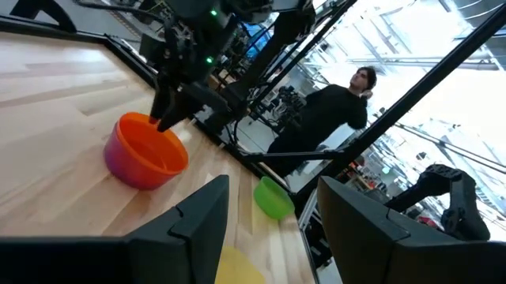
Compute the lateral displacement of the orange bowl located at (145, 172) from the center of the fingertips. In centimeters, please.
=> left: 15.6 centimeters
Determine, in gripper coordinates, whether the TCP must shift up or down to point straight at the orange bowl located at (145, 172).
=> down
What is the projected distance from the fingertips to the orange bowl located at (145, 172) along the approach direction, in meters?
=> about 0.208 meters
